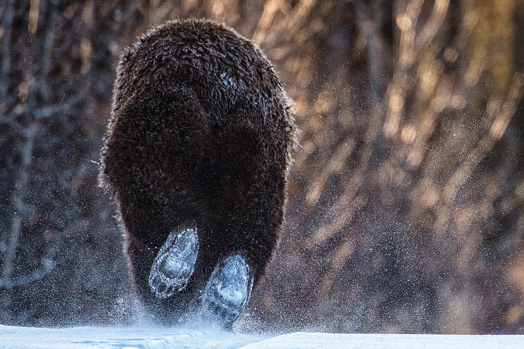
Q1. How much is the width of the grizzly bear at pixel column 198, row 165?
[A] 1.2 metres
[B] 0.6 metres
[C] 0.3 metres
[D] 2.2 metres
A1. [B]

